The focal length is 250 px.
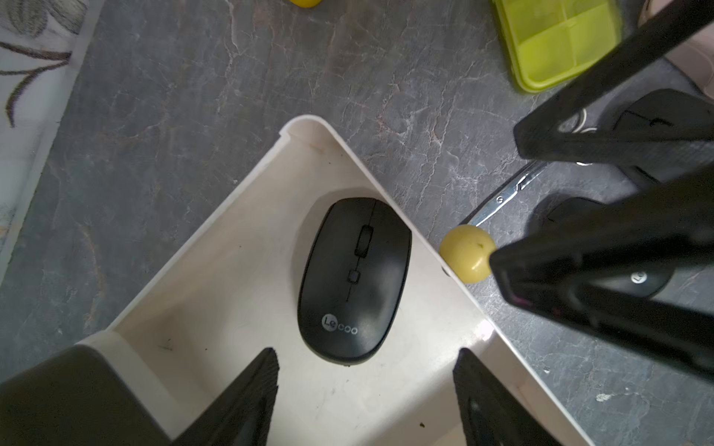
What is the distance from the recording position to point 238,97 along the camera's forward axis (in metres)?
0.23

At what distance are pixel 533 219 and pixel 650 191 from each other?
18.2 centimetres

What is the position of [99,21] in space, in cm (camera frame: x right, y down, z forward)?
(-25.8, -18.2, 24.4)

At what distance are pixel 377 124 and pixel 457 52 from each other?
0.08 metres

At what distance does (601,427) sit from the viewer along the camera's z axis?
22.9 cm

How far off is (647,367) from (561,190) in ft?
0.55

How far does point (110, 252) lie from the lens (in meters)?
0.28

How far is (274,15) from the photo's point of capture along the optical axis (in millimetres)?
220

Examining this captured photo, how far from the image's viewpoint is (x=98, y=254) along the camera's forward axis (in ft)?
0.92

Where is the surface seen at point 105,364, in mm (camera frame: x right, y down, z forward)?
(-117, 62, 113)

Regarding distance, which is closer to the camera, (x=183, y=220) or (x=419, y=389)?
(x=419, y=389)

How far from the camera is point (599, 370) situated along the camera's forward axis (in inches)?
8.76

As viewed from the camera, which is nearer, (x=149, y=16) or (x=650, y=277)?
(x=650, y=277)

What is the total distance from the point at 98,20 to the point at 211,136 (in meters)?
0.15

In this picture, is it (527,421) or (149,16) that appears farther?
(149,16)

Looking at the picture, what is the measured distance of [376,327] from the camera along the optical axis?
0.498ft

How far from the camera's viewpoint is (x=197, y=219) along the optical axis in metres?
0.26

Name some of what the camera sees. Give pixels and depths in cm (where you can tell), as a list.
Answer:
- lime-green pill box (556, 43): 17.9 cm
- rounder black mouse (353, 278)
- pulled-out cream drawer (309, 126)
